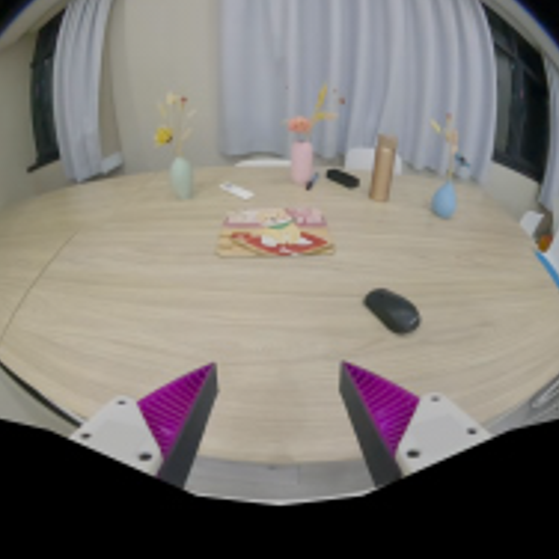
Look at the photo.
Camera-to-pixel (111, 382) range (centimetres)? Tell me briefly. About 31.1 centimeters from the camera.
Give the pixel coordinates of the brown bottle. (Use "missing" if it's out of view.) (382, 170)
Locate a round light-wood table and estimate the distance from the camera (centimetres). (Use "missing" if it's out of view.) (156, 310), 42.3 centimeters
Looking at this photo, what's the depth of the small dark mouse seen at (391, 310) (centimetres)? Tell me briefly. (Use "missing" if it's out of view.) 39.7 centimeters from the camera.
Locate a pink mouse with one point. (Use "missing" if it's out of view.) missing
Do you see a pink vase anywhere? True or false? true
